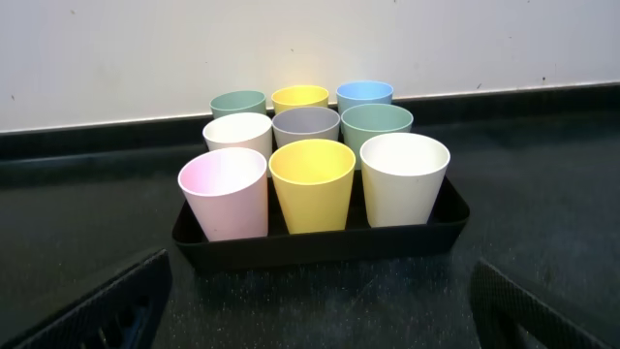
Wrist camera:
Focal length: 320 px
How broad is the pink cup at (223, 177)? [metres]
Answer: Roughly 0.064 metres
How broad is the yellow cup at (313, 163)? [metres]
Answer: Roughly 0.062 metres
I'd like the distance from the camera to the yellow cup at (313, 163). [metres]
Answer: Roughly 0.305 metres
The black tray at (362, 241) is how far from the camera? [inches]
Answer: Roughly 10.7 inches
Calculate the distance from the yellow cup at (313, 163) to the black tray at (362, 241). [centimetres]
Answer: Roughly 8.7 centimetres
